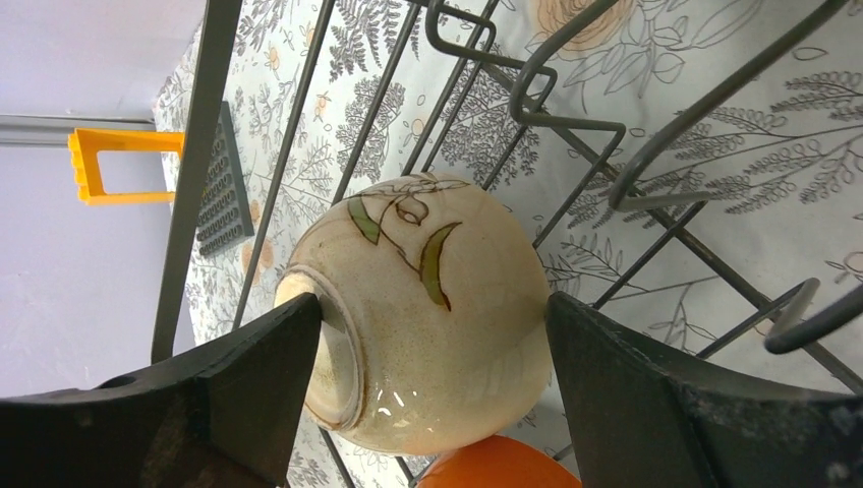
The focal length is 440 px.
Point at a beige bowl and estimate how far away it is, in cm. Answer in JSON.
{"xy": [417, 264], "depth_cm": 13.5}
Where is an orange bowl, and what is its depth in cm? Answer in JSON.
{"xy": [499, 463], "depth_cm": 16.7}
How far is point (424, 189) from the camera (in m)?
0.153
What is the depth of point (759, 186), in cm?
12.9
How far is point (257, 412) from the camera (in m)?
0.097
